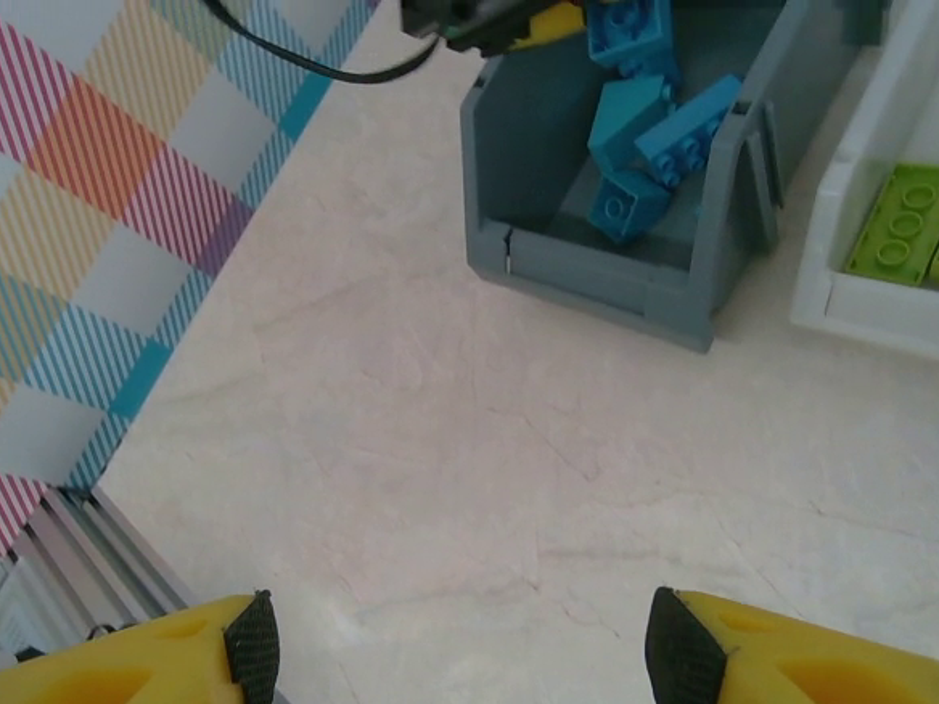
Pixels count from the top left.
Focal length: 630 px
Q1. Can you tell me whether the gripper should move up or down in the image to get closer to the slate grey bin at (528, 111)?
A1. Up

Q2. which way do i move the gripper sideways to line up with the lime green lego at (910, 217)?
A2. Right

Q3. Horizontal direction for moving the slate grey bin at (528, 111) to the white container at (914, 116)? (left/right)
A3. Right

Q4. Would the fingertips overshoot the level of the lime green lego at (910, 217) were the gripper moved 50 centimetres forward along its axis? Write 1 for yes and 0 for no.
A4. 1

Q5. To drag the slate grey bin at (528, 111) across to the lime green lego at (910, 217), does it go up or down in the image?
A5. Down

